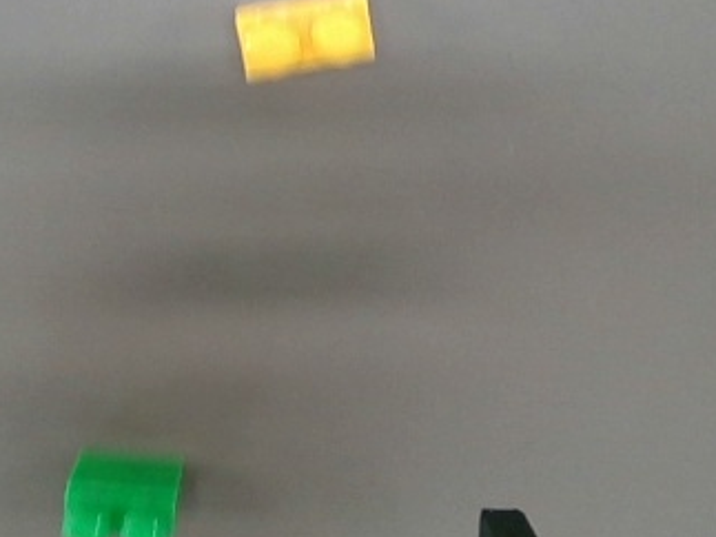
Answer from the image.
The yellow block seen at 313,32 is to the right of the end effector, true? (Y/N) Y
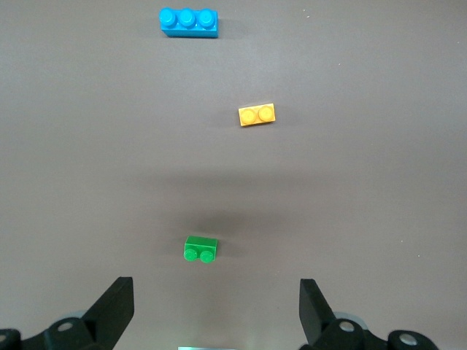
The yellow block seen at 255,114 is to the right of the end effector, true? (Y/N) Y
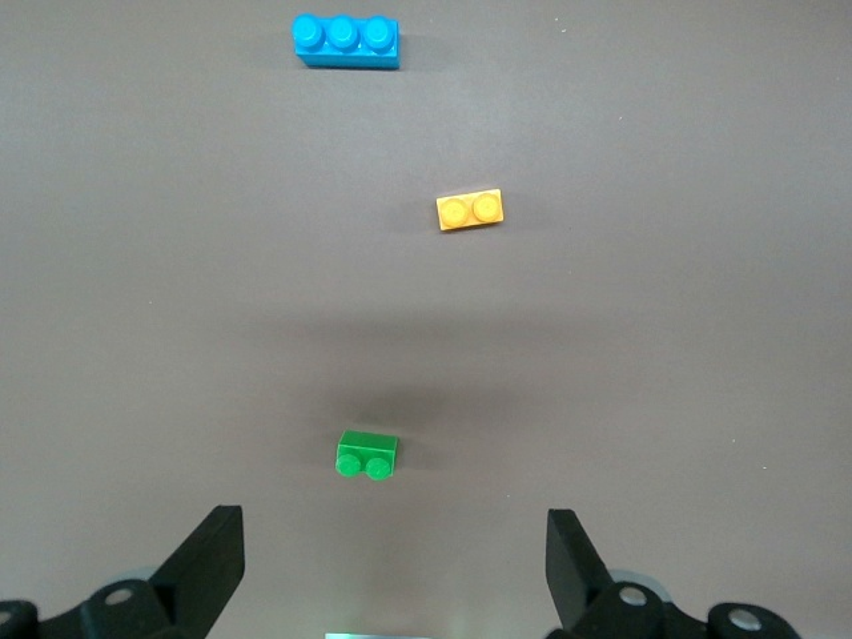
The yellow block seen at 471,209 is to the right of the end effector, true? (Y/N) Y
